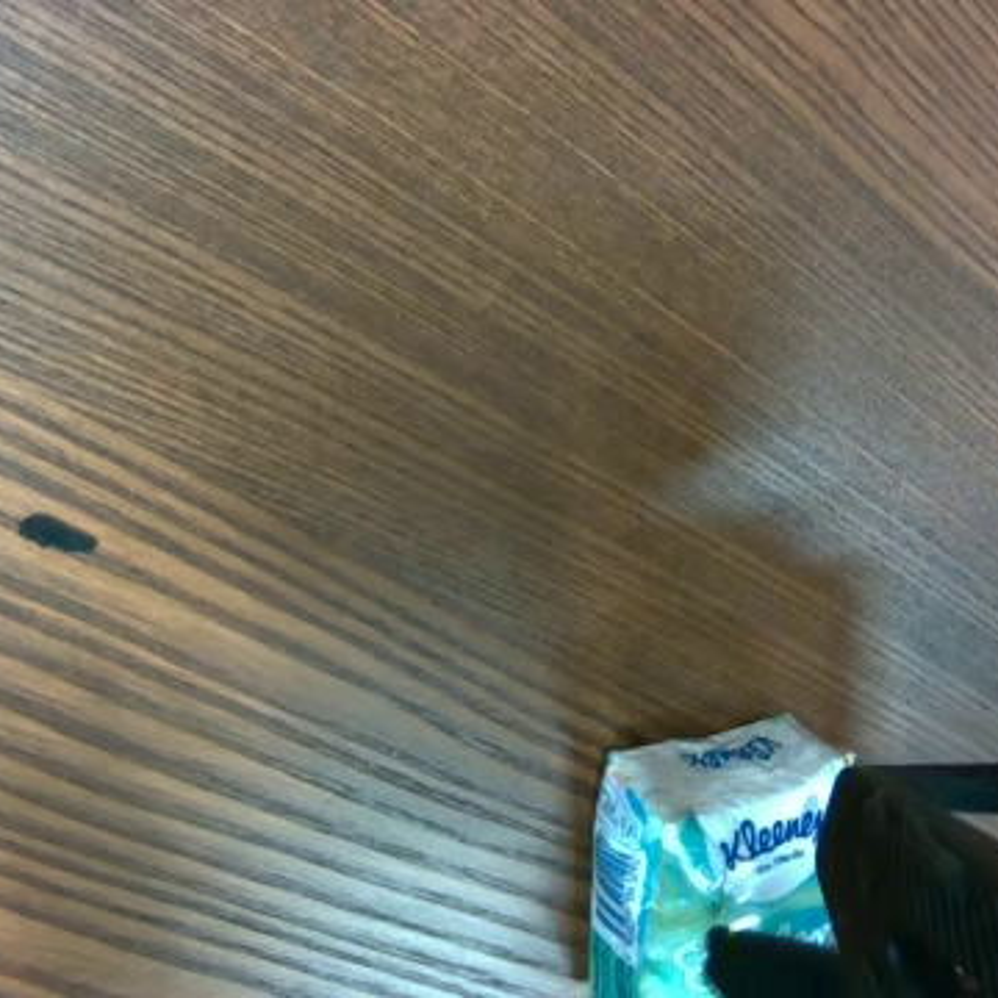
How far does the arm still need to advance before the fingertips are even with the Kleenex pack?
[A] 4 in
[B] 2 in
[C] 3 in
C

Measure the sideways offset of the Kleenex pack from the jaws.
[A] 3 in right
[B] 3 in left
A

